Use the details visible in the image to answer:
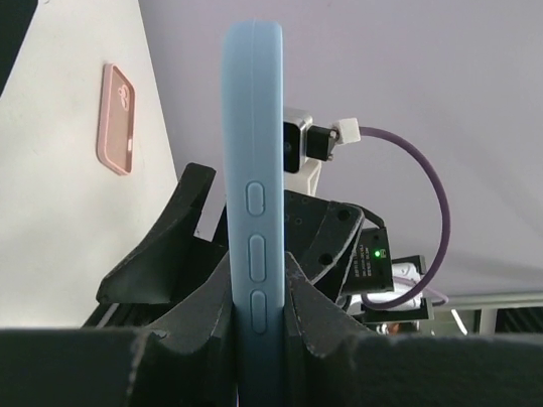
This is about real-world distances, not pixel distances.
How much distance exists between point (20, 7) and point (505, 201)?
89.0 centimetres

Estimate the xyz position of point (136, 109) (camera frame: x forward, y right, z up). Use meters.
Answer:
(0.647, -0.222, 0.154)

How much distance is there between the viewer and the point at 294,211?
273 mm

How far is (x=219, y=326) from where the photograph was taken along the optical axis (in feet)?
0.256

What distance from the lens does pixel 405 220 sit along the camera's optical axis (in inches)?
34.41

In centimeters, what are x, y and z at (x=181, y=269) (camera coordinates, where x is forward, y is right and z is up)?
(28.1, -6.4, -4.7)

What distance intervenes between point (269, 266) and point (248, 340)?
20 millimetres

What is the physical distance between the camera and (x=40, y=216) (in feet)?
1.300

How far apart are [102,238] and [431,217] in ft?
2.207

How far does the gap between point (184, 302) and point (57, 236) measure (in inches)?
15.33

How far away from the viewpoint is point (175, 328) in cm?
7.6

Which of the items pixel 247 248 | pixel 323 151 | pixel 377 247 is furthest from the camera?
pixel 377 247

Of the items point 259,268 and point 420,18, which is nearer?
point 259,268

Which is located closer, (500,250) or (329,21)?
(329,21)

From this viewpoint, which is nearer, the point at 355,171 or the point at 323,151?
the point at 323,151

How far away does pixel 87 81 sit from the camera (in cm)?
50.6

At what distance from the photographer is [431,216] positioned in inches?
34.03

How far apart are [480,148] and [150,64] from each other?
2.167 ft

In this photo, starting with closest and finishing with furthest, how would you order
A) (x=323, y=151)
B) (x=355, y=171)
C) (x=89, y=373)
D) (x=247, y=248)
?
(x=89, y=373), (x=247, y=248), (x=323, y=151), (x=355, y=171)

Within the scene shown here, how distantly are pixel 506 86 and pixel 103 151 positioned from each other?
71.7cm

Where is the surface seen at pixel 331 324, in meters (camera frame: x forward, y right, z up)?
(0.079, 0.012, -0.024)

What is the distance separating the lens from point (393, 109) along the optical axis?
78.1 centimetres

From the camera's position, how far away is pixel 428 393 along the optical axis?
0.031 meters
